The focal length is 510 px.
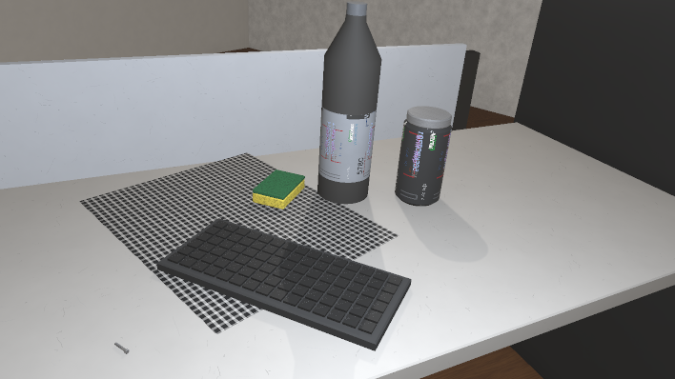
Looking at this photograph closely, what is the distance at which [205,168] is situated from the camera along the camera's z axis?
933 mm

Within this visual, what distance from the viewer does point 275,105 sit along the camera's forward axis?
1252mm

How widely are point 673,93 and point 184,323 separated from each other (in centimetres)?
92.0

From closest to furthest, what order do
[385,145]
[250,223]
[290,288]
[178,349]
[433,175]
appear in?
[178,349]
[290,288]
[250,223]
[433,175]
[385,145]

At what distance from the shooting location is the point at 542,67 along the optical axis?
1183 millimetres

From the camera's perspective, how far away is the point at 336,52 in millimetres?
747

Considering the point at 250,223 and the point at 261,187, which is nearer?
the point at 250,223

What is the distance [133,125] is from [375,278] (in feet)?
2.413

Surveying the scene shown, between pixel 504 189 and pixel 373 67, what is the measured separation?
1.188ft

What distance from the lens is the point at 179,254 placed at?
0.662 m

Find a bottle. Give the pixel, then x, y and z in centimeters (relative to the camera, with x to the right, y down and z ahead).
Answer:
(348, 109), at (1.7, -12.0, 77.0)

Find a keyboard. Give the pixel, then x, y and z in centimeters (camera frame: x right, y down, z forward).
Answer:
[291, 281], at (-5.7, 11.4, 63.0)

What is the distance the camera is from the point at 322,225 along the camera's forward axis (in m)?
0.782

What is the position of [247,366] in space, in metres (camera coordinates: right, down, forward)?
(-0.093, 0.183, 0.526)

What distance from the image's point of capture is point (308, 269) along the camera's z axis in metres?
0.654

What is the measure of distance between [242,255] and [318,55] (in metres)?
0.714

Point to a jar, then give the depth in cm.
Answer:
(422, 155), 80.7 cm

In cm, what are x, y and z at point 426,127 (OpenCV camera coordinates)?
(13.8, -9.7, 78.9)

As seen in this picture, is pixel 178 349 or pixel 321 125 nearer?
pixel 178 349

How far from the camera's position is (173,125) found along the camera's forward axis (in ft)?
3.814

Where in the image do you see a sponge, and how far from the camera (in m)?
(278, 189), 0.827 m
